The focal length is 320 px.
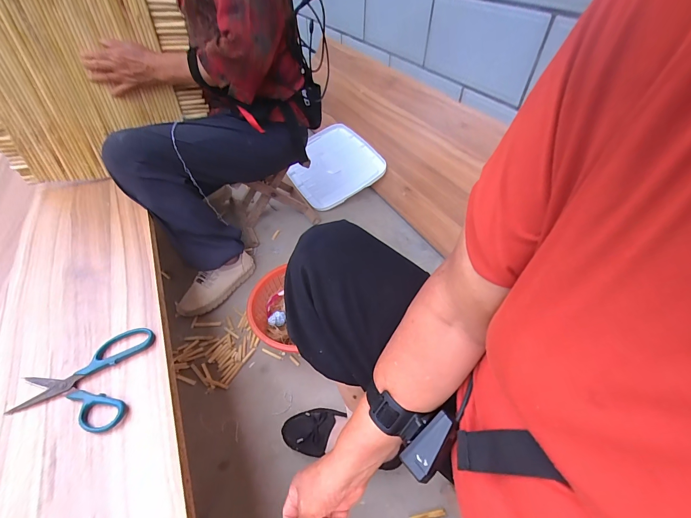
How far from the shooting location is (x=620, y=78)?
159mm

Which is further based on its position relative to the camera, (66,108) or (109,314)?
(66,108)

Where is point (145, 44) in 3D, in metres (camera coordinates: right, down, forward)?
(-0.434, -0.466, 0.694)

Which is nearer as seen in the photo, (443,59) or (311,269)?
(311,269)

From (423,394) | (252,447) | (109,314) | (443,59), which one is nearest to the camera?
(423,394)

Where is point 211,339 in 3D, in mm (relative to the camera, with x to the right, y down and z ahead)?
(-329, 199, 788)

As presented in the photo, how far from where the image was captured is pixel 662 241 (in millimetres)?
152

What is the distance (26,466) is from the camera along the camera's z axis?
0.384 m

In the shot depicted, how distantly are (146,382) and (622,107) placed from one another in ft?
1.852

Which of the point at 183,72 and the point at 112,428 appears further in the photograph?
the point at 183,72

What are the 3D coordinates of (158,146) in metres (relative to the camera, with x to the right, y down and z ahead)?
(-0.401, -0.243, 0.686)

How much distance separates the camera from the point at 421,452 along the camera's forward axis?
1.074 ft

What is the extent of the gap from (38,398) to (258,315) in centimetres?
40.8

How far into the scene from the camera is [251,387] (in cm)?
71.2

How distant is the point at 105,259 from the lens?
2.025 feet

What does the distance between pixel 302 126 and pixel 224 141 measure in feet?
0.658

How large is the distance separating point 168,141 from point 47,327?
0.421m

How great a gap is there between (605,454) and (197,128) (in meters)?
0.837

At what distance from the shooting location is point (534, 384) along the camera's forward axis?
0.211 m

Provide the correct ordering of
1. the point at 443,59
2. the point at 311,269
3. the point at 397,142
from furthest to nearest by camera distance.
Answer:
the point at 397,142 → the point at 443,59 → the point at 311,269

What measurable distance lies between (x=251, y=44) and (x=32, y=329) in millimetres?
622

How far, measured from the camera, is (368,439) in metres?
0.349

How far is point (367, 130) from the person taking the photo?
1.247 meters
